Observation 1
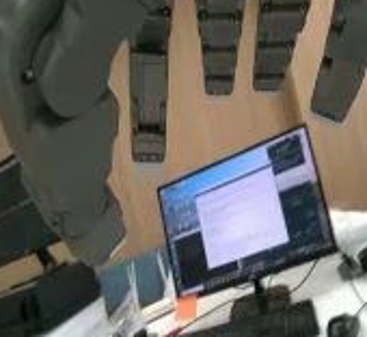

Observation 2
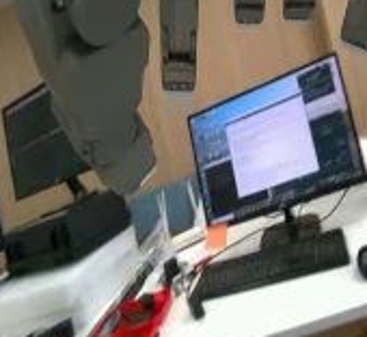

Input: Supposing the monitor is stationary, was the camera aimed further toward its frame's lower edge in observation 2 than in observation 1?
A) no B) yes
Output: B
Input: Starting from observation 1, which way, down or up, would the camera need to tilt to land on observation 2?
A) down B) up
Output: A
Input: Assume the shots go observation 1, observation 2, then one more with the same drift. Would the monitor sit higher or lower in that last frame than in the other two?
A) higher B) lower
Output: A
